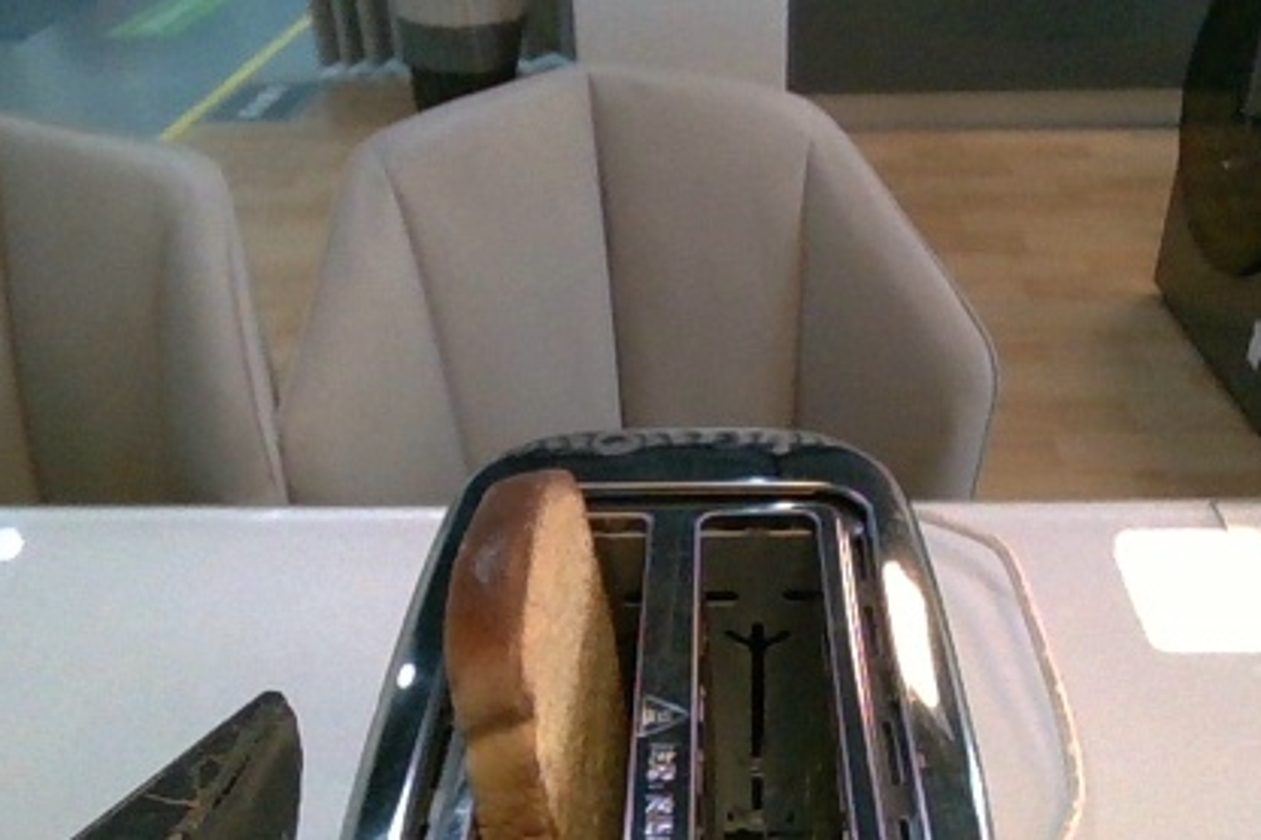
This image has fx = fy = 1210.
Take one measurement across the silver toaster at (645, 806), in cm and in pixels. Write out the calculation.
Real span ≈ 15.3 cm
Opposite edges: (350, 806), (986, 806)
Apparent span = 986 - 350 = 636 px
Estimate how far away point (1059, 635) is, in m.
0.614
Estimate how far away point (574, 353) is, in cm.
89.1
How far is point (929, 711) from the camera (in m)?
0.313
